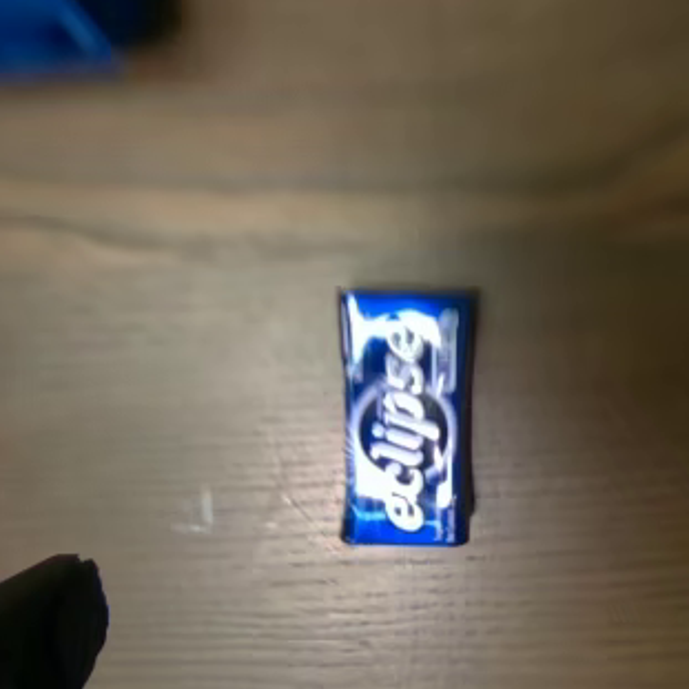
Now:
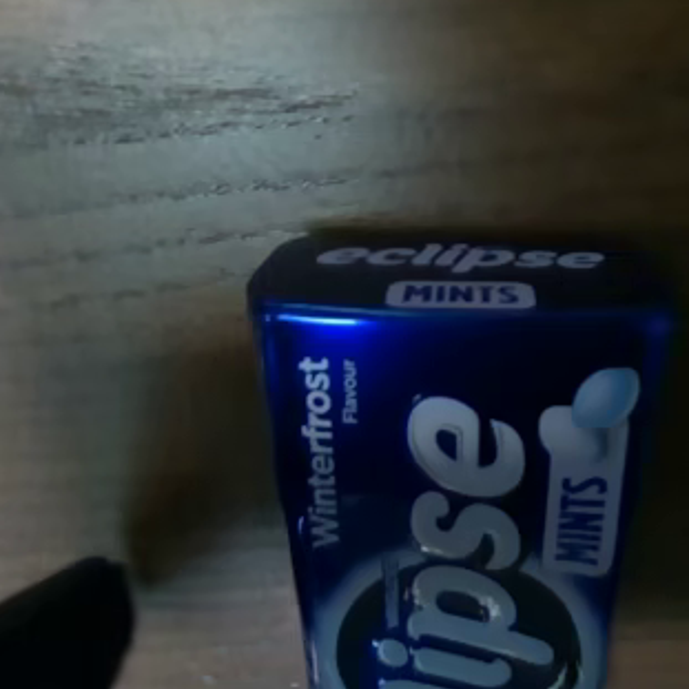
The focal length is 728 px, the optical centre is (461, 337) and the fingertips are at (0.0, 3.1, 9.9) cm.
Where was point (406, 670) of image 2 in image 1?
[383, 439]
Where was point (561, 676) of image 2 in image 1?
[442, 442]
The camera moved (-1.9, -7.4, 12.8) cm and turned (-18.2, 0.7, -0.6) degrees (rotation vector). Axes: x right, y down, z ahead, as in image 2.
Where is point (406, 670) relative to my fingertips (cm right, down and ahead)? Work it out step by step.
Match in image 1: (383, 439)
Lens distortion: small
Corrected for the turn = (383, 439) rotated by (18.2, -0.7, 0.6) degrees = (374, 205)
Shift in y = 205 − 670 = -465 px
Pixels from centre = 205 − 337 = -132 px
Depth = (focal length × move down − pixels from centre × move ahead) / shift = (728 × (-7.4) − (-132) × 12.8) / (-465) = (-5387.2 − (-1689.6)) / (-465) = -3697.6 / (-465) = 8.0 cm
Right of the camera = (x − centre x) × depth / focal length = (406 − 461) × 8.0 / 728 = -0.6 cm
Down from the camera = (y − centre y) × depth / focal length = (670 − 337) × 8.0 / 728 = 3.7 cm
From the fingertips = (right, down, depth) − fingertips = (-0.6, 3.7, 8.0) − (0.0, 3.1, 9.9) = (-0.6, 0.6, -1.9) cm
Between the fingers? yes
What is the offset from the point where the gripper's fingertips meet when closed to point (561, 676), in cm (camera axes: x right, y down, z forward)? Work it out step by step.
Match in image 1: (442, 442)
Lens distortion: small
Corrected for the turn = (442, 442) rotated by (18.2, -0.7, 0.6) degrees = (433, 208)
Shift in y = 208 − 676 = -468 px
Pixels from centre = 208 − 337 = -129 px
Depth = (focal length × move down − pixels from centre × move ahead) / shift = (728 × (-7.4) − (-129) × 12.8) / (-468) = (-5387.2 − (-1651.2)) / (-468) = -3736 / (-468) = 8.0 cm
Right of the camera = (x − centre x) × depth / focal length = (561 − 461) × 8.0 / 728 = 1.1 cm
Down from the camera = (y − centre y) × depth / focal length = (676 − 337) × 8.0 / 728 = 3.7 cm
From the fingertips = (right, down, depth) − fingertips = (1.1, 3.7, 8.0) − (0.0, 3.1, 9.9) = (1.1, 0.6, -1.9) cm
Between the fingers? yes
